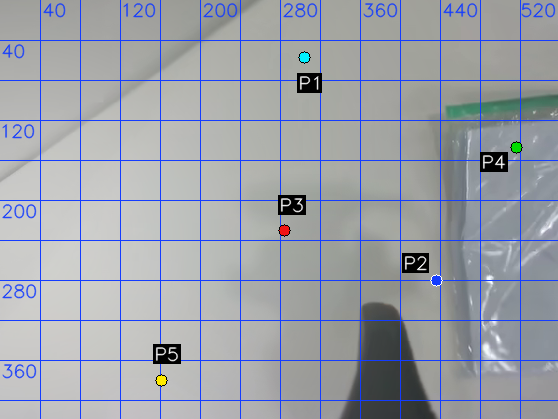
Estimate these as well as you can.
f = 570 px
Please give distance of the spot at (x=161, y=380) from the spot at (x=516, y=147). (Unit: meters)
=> roughly 0.377 m
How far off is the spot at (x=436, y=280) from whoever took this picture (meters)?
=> 0.503 m.
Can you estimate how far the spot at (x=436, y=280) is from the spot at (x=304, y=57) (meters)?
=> About 0.235 m apart.
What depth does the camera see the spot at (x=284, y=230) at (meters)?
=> The depth is 0.519 m.
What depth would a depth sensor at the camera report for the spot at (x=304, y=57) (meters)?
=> Maybe 0.525 m.
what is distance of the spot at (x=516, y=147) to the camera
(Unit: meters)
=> The camera is 0.490 m from the spot at (x=516, y=147).
